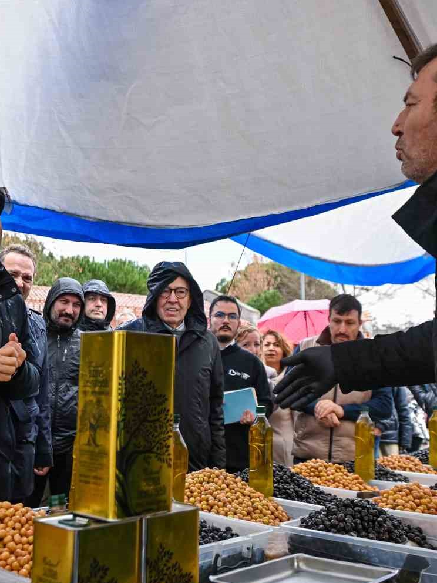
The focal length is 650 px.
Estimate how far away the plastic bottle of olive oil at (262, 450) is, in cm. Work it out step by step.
Edge pixels: (263, 413), (263, 494)
Real size ≈ 35.3 cm
Size in pixels = 494 - 413 = 81 px
Depth = focal length · real size / size in pixels = 650 · 35.3 / 81 = 283.3 cm
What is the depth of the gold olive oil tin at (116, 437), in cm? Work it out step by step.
Edge pixels: (123, 330), (115, 519)
Real size ≈ 36.0 cm
Size in pixels = √((123 - 115)² + (519 - 330)²) = 189 px
Depth = focal length · real size / size in pixels = 650 · 36.0 / 189 = 123.8 cm
